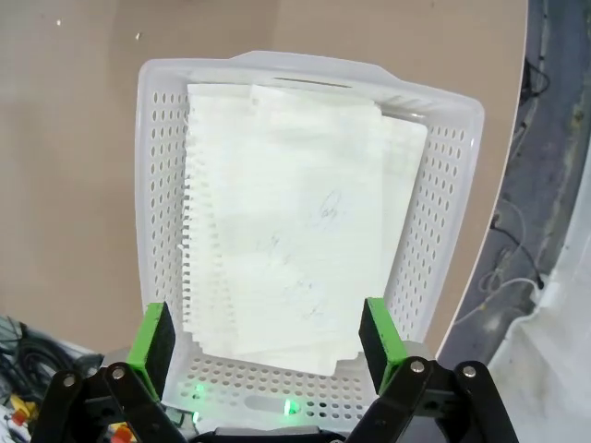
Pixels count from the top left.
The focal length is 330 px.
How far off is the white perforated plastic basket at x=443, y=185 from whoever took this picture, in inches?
The depth is 8.5 inches.
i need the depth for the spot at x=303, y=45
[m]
0.233 metres, roughly.
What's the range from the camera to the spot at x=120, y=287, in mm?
Around 313 millimetres.
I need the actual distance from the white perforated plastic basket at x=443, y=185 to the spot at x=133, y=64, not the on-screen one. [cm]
I get 26.6 centimetres.
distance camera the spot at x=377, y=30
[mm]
Approximately 225 millimetres.
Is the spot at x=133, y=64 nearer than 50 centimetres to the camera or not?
yes
